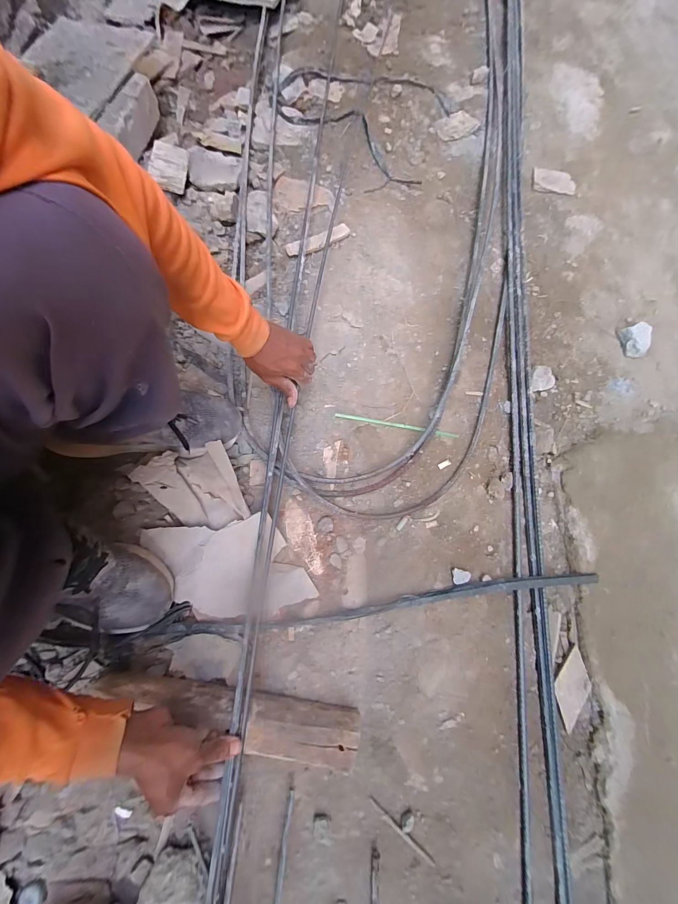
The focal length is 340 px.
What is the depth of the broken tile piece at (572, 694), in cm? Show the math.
Edges: (576, 645), (567, 733)
True size: about 14.1 cm
Size in pixels = sqrt((576 - 567)^2 + (733 - 645)^2) = 88 px
Distance = focal length * true size / size in pixels = 340 * 14.1 / 88 = 54.5 cm
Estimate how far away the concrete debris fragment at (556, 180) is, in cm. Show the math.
Edges: (532, 178), (576, 185)
True size: about 10.9 cm
Size in pixels = sqrt((576 - 532)^2 + (185 - 178)^2) = 45 px
Distance = focal length * true size / size in pixels = 340 * 10.9 / 45 = 82.4 cm
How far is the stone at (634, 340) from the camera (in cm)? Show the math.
Edges: (636, 322), (636, 359)
True size: about 7.7 cm
Size in pixels = 359 - 322 = 37 px
Distance = focal length * true size / size in pixels = 340 * 7.7 / 37 = 70.8 cm
